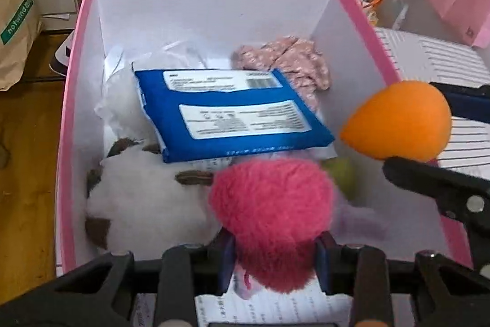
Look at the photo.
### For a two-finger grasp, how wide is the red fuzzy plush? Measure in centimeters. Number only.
4.7

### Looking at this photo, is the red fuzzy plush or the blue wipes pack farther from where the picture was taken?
blue wipes pack

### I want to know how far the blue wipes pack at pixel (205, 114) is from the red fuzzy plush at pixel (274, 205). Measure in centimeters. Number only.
9.3

